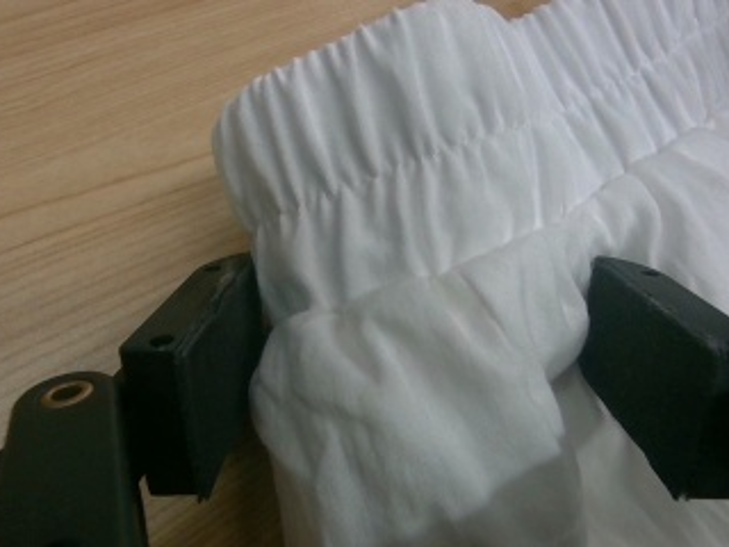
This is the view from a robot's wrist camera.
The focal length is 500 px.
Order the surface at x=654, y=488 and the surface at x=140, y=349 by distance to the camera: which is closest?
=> The surface at x=140, y=349 is in front.
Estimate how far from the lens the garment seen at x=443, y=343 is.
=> The depth is 0.07 metres.
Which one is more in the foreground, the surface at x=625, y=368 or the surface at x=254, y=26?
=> I'd say the surface at x=625, y=368.
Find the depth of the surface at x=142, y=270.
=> Close to 0.11 metres.
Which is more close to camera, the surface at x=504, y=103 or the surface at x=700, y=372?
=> The surface at x=700, y=372 is closer.
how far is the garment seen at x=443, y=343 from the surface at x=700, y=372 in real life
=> Just about 0.03 metres.
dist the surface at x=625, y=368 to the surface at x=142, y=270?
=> It comes to 0.10 metres.
